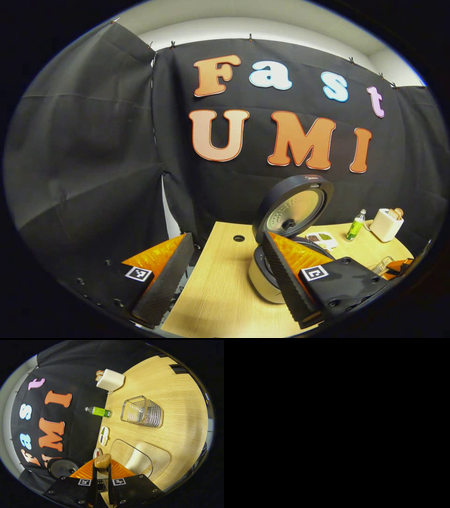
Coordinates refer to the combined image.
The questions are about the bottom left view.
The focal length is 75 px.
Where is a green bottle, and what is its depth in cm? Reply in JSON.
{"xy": [98, 411], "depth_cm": 53.0}
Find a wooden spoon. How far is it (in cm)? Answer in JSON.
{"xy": [102, 461], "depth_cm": 10.4}
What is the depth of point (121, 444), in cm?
38.4
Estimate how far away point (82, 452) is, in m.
0.83
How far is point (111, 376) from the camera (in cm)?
37.9
